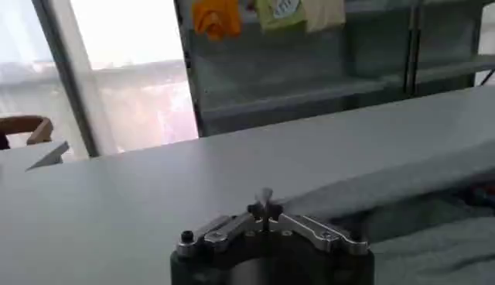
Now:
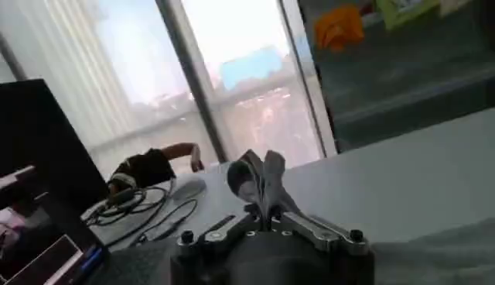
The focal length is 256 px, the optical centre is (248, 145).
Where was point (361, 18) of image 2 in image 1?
[239, 13]
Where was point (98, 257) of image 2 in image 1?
out of view
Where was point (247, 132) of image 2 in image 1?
[122, 116]
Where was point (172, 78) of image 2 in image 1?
[24, 33]
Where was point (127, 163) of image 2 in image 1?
out of view
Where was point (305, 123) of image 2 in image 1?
[189, 114]
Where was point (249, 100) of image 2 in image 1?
[128, 79]
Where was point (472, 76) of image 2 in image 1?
[326, 91]
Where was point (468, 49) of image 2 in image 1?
[331, 70]
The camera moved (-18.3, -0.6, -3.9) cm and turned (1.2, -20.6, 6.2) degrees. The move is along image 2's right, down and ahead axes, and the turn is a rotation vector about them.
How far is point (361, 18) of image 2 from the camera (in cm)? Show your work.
In image 1: (239, 13)
Lens distortion: small
Without the rotation = (239, 13) rotated by (-1.2, 20.6, -6.2) degrees = (319, 11)
Parallax in x = 319 - 361 = -42 px
Pixels from centre = 319 - 248 = 71 px
Depth = (focal length * move right - pixels from centre * move ahead) / parallax = (256 * (-18.3) - 71 * (-3.9)) / (-42) = (-4684.8 - (-276.9)) / (-42) = -4407.9 / (-42) = 104.9 cm
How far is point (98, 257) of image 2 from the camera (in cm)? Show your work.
In image 1: out of view, so can't triangulate
Depth by eye ~ 46.0 cm
